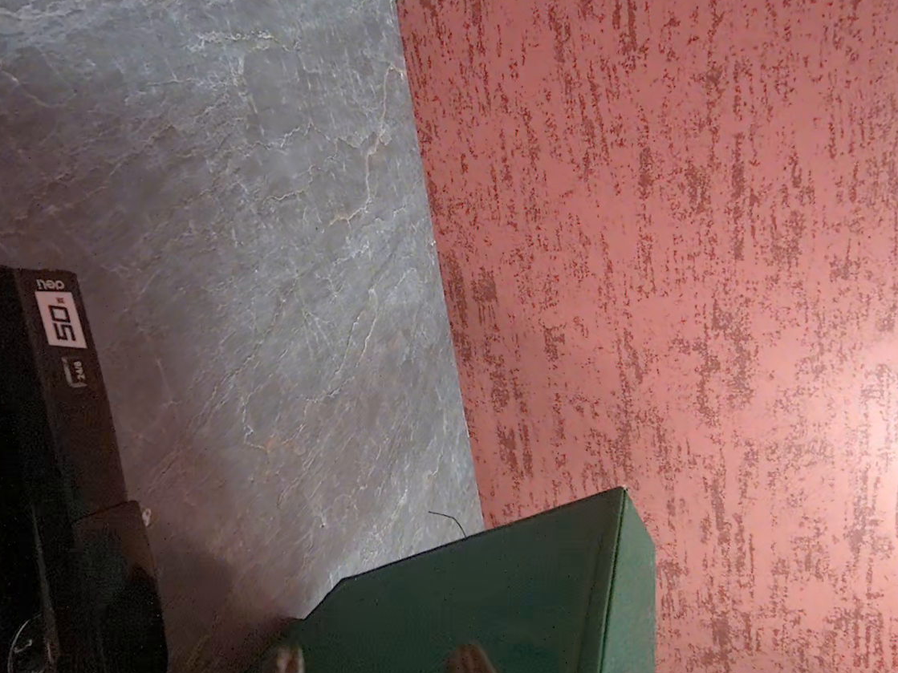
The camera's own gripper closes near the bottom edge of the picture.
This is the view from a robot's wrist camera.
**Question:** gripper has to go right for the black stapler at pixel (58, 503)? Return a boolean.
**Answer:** false

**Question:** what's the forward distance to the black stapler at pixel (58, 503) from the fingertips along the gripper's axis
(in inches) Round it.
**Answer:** About 3 in along the axis.

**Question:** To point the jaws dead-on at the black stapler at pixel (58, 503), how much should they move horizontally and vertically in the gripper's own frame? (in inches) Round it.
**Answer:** Move the gripper 4 in to the left and 1 in down.

